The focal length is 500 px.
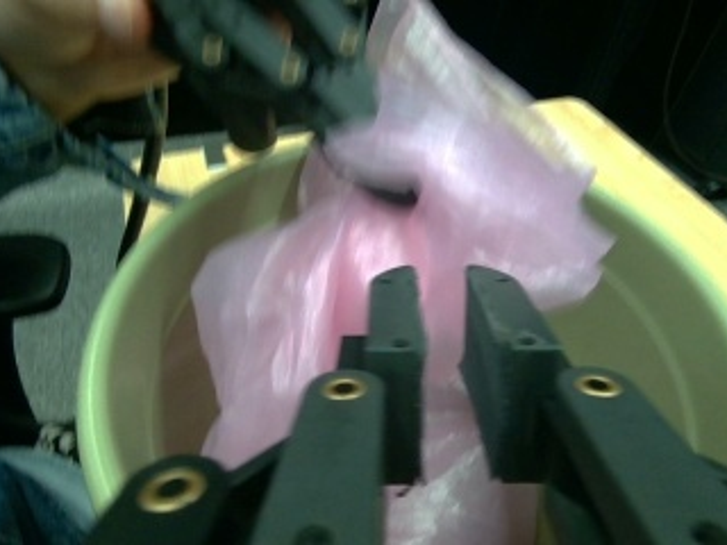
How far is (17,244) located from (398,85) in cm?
40.6

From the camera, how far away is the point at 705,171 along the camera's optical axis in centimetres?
152.5

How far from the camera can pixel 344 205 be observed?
5.83 inches

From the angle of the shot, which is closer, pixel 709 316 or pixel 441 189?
pixel 441 189

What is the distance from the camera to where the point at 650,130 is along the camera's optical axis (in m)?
1.568

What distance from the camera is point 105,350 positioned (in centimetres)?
15.1

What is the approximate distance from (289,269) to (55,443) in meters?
0.361

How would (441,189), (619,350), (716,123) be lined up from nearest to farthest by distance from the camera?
(441,189) < (619,350) < (716,123)

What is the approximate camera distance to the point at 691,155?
5.000 ft

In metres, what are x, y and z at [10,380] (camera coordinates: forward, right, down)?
(0.451, -0.307, 0.094)

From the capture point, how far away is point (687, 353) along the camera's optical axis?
0.583 ft

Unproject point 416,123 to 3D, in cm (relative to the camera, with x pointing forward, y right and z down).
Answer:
(14.4, 1.6, -4.4)

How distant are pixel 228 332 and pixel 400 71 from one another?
97mm

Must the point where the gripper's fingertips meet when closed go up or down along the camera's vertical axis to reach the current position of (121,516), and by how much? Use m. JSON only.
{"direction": "down", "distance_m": 0.020}

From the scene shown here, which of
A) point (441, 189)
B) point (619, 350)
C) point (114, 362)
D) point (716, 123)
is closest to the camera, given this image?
point (441, 189)

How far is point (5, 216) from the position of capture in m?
1.423

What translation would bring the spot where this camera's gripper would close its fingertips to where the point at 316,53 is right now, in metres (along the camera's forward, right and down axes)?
(0.054, -0.032, -0.079)

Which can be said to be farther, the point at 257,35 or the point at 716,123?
the point at 716,123

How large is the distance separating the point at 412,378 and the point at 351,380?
1.1 cm

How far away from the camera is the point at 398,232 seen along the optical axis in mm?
140

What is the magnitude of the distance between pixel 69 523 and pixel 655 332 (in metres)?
0.377

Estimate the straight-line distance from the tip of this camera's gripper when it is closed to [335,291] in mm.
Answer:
40

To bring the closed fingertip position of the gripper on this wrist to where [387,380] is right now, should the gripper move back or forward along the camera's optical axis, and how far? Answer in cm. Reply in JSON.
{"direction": "back", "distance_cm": 3.5}

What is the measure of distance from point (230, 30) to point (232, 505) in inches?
5.75

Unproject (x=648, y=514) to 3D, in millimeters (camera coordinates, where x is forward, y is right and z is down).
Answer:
(47, 28, 24)

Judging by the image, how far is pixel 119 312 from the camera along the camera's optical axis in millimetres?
161

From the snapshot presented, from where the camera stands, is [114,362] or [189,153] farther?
[189,153]
